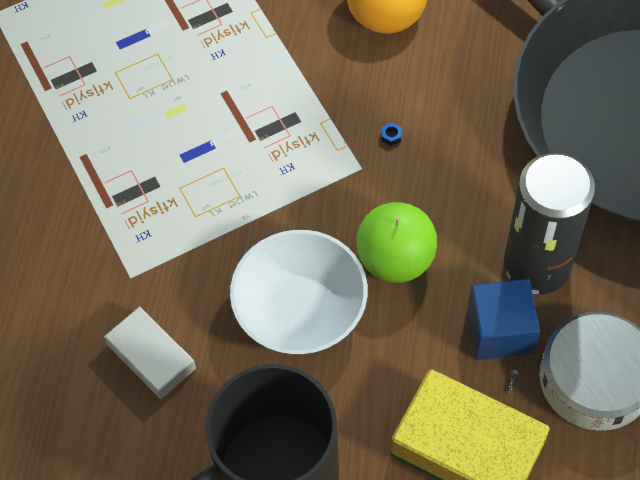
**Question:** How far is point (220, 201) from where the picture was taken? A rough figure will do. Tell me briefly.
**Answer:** 113cm or so.

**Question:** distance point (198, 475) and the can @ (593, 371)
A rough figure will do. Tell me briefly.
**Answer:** Best guess: 30cm.

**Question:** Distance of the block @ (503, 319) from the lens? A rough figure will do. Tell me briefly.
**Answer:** 103cm.

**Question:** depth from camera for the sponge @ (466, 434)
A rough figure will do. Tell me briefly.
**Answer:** About 100cm.

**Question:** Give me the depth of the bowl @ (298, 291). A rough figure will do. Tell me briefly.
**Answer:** Close to 109cm.

